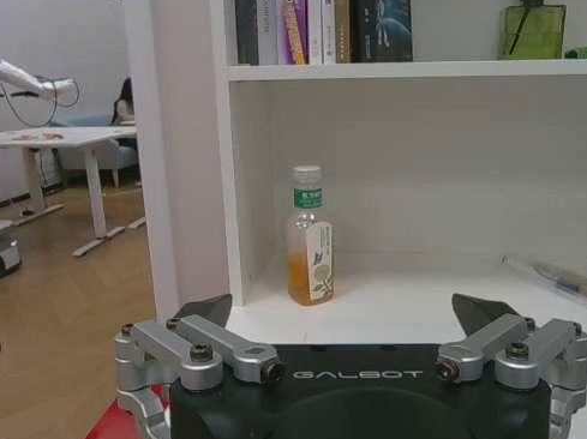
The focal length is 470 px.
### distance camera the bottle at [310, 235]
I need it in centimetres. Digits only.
67.4

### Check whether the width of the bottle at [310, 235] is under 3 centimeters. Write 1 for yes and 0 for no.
0

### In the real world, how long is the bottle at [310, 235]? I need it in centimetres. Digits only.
20.7

